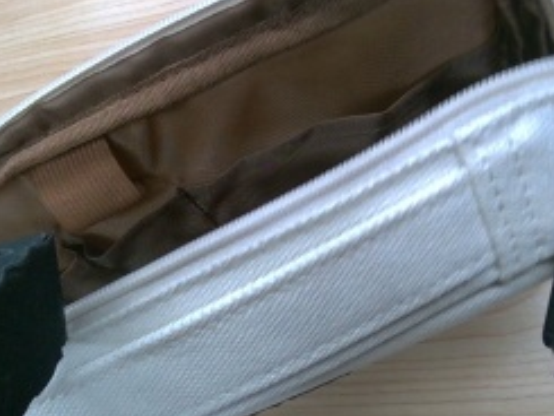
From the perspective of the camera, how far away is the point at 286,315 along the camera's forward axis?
0.11m

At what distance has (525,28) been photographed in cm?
13.5

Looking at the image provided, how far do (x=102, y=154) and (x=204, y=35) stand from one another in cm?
4.1

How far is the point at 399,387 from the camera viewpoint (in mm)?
175

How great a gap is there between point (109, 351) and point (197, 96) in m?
0.07

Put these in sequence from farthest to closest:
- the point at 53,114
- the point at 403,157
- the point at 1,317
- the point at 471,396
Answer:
the point at 471,396 → the point at 53,114 → the point at 403,157 → the point at 1,317

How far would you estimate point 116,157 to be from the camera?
0.426 feet

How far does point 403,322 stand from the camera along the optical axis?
0.358 ft

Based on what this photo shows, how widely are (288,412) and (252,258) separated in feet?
0.34

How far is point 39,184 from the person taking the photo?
127mm

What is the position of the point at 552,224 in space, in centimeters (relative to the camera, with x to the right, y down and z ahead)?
(5.1, 0.3, 9.2)

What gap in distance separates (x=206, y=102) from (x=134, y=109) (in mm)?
19

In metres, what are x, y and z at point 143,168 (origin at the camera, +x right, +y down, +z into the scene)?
(-0.037, -0.011, 0.135)

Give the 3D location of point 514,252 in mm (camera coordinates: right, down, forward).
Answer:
(48, 9, 101)

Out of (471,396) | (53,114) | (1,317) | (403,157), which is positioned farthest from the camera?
(471,396)

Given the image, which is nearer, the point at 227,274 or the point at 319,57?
the point at 227,274

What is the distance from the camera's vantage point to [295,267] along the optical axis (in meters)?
0.11

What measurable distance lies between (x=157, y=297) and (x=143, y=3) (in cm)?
24.1

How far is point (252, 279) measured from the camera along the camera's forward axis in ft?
0.34

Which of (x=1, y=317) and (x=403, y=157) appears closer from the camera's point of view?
(x=1, y=317)

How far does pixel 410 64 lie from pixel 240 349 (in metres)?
0.09

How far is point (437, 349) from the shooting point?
17.6 cm
